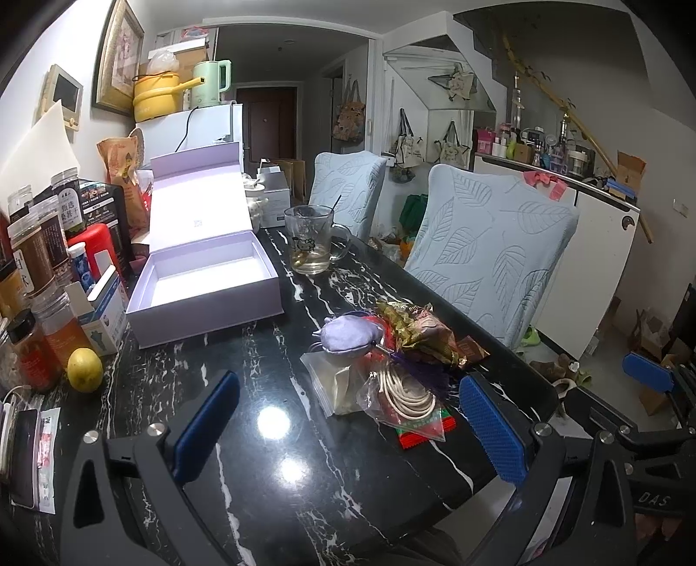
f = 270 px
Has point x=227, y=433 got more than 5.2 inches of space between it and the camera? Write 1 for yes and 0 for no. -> 1
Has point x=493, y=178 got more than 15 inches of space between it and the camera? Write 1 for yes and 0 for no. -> 1
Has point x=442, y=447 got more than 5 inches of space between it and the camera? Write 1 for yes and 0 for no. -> 1
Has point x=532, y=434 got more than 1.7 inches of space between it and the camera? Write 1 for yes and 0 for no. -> 1
